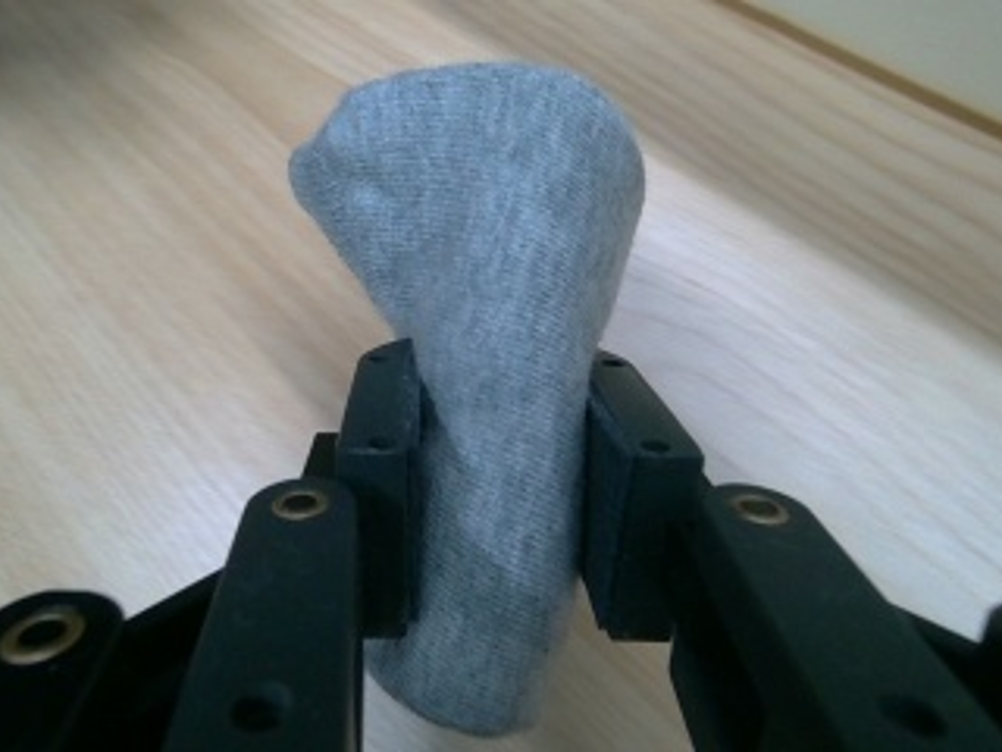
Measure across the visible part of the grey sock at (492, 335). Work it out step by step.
Physical size ≈ 7.5 cm
Edge pixels: (450, 66), (545, 666)
Size in pixels = √((545 - 450)² + (666 - 66)²) = 607 px
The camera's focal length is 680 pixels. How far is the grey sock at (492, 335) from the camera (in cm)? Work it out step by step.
Distance = focal length × physical size / size in pixels = 680 × 7.5 / 607 = 8.4 cm
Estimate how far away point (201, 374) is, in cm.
15.3
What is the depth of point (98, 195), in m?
0.18
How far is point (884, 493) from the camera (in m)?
0.12
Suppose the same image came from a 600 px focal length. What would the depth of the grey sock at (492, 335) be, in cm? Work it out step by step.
Distance = focal length × physical size / size in pixels = 600 × 7.5 / 607 = 7.4 cm
